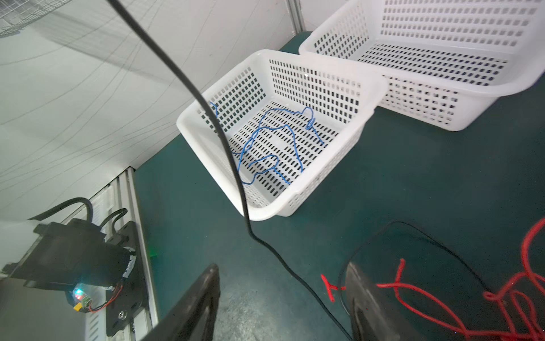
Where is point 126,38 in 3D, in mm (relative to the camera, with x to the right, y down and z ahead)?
(-376, -283, 459)

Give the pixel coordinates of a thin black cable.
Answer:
[236,174]

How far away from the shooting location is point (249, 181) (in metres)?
0.381

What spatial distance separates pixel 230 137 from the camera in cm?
48.4

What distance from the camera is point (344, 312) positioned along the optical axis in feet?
0.747

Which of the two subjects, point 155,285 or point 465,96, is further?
point 155,285

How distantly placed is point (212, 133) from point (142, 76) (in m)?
0.254

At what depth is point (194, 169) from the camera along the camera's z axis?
0.476 metres

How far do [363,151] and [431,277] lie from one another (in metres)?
0.188

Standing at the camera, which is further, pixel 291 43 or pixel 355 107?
pixel 291 43

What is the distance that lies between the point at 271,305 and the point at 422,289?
183 millimetres

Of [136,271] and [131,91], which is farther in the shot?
[131,91]

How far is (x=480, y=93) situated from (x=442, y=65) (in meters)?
0.225

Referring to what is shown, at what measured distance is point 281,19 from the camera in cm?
66.9

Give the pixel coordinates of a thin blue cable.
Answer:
(296, 144)

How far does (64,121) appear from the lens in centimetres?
46.0

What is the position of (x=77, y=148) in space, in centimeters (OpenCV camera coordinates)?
(-53.0, -3.8, 49.5)

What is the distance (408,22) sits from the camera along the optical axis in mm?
423

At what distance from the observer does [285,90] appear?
18.15 inches
